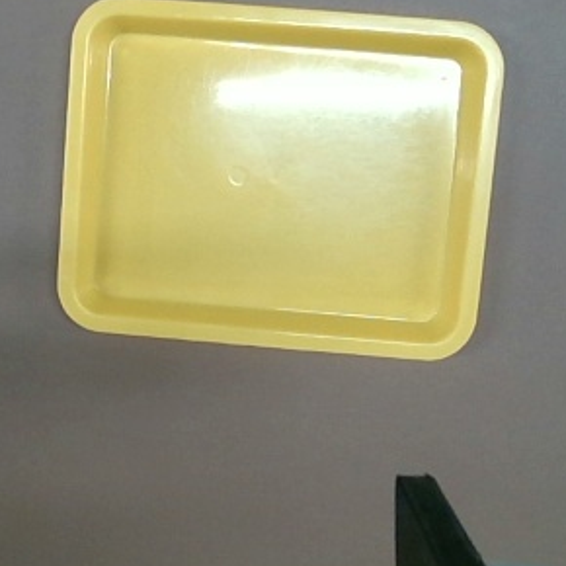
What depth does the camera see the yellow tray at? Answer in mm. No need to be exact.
613
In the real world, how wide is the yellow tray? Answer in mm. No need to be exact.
331
